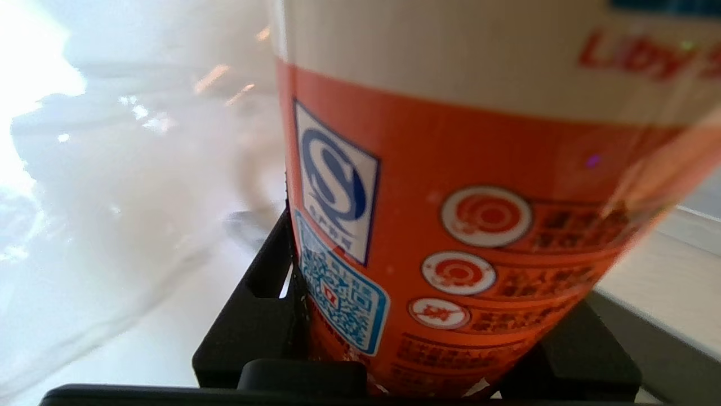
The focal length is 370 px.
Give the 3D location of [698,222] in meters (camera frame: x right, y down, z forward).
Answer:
(0.394, 0.018, 0.426)

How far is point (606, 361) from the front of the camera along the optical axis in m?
0.075

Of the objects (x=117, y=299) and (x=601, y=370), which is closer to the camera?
(x=601, y=370)

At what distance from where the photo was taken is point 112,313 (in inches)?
16.31

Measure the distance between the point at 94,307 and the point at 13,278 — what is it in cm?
7.6

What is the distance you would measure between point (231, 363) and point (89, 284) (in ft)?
1.380

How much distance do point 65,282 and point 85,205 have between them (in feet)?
0.285

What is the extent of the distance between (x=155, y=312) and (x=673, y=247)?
646mm

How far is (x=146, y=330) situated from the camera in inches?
17.37

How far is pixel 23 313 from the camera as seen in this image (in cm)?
37.1

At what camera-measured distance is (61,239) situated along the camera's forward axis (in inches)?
14.54

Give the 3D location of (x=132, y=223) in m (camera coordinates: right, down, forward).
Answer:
(-0.249, 0.018, 0.396)

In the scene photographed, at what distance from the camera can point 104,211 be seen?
38.0cm

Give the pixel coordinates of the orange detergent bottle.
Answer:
(479, 225)

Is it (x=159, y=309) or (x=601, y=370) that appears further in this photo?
(x=159, y=309)

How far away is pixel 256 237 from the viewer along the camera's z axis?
1.532 ft

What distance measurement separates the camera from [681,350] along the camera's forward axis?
41.3cm
